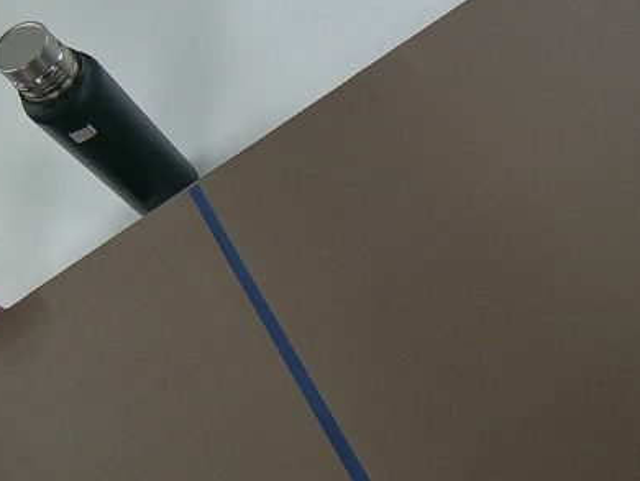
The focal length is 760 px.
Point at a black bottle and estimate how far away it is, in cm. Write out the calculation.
Location: (71, 96)
Edges: (62, 145), (119, 88)
Size in the image = sqrt((119 - 62)^2 + (145 - 88)^2) = 81 px
Real size ≈ 6.6 cm
Distance = focal length * real size / size in the image = 760 * 6.6 / 81 = 61.9 cm
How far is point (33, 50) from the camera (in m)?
0.581
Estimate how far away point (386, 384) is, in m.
0.523
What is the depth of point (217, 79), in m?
0.825
